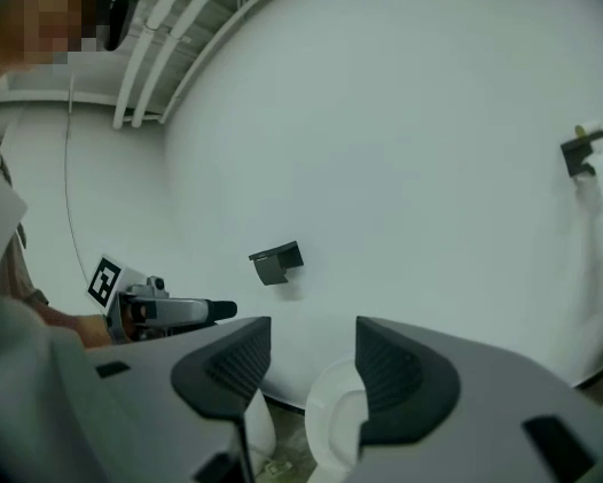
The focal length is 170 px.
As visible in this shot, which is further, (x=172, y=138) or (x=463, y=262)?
(x=172, y=138)

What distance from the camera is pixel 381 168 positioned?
44.6cm

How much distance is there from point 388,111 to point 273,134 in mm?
434

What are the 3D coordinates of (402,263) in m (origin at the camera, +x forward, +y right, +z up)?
(0.461, 0.297, -0.066)

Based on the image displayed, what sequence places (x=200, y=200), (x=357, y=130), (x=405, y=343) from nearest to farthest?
(x=405, y=343), (x=357, y=130), (x=200, y=200)

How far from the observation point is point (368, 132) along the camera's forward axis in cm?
44.1

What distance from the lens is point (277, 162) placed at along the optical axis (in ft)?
2.075

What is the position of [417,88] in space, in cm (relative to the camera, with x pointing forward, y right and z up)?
(33.2, 33.1, 43.7)

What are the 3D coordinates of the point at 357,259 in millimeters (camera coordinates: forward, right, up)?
(537, 178, -60)

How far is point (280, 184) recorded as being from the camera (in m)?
0.644

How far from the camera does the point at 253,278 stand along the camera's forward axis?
817 mm

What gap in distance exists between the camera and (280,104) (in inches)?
22.81

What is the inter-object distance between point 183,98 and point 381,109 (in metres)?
1.586

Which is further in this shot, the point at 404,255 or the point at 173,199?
the point at 173,199

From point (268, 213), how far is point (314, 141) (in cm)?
33.1

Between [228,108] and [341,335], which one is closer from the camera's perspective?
[341,335]

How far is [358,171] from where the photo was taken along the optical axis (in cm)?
48.3

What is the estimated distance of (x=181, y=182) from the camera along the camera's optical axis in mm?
1132

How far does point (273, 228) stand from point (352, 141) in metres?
0.436

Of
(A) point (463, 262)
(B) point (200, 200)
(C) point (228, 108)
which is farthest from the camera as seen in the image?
(B) point (200, 200)

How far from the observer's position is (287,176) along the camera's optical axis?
62.1 centimetres

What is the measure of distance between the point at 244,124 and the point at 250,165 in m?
0.216

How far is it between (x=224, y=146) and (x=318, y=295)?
856 millimetres
